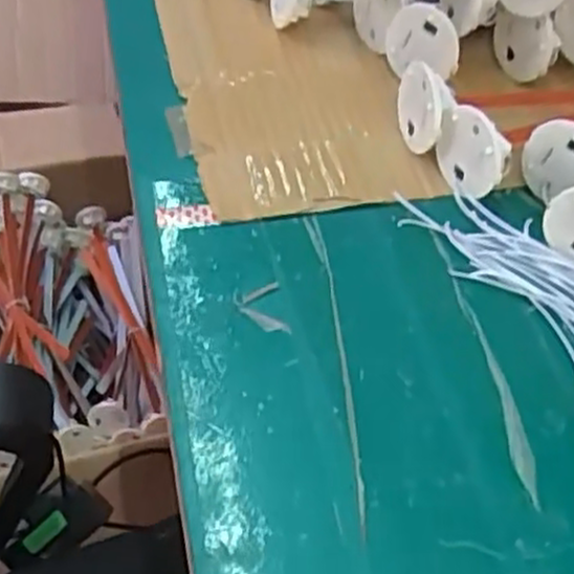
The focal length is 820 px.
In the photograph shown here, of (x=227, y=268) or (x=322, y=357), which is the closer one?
(x=322, y=357)

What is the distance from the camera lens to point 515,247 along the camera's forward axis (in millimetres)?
340

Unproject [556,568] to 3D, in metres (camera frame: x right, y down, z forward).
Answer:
(0.086, 0.090, 0.256)

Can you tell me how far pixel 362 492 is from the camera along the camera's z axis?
27.1 cm

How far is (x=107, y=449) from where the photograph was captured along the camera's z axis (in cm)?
75.8

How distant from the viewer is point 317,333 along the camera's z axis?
0.310 metres

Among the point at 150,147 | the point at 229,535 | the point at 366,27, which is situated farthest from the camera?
the point at 366,27

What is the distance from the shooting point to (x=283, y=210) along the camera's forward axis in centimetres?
35.3

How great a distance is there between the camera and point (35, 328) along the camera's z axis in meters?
0.845

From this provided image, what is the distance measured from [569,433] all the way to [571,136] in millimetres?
127

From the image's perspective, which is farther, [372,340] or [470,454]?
[372,340]

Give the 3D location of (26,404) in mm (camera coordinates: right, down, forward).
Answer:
(-147, 67, 463)

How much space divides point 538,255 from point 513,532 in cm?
12.3

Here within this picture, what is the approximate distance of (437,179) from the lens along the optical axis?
377 millimetres

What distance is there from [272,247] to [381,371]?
7.2 centimetres

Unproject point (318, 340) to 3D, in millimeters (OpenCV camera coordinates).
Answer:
(12, 20, 308)

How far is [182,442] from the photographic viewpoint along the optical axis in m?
0.277

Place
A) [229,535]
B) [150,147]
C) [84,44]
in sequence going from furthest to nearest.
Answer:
[84,44], [150,147], [229,535]

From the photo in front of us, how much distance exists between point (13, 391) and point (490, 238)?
0.282m

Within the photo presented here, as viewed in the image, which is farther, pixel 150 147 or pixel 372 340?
pixel 150 147

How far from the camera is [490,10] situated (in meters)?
0.393

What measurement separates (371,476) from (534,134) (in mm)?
171

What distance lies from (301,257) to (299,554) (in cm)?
12.6
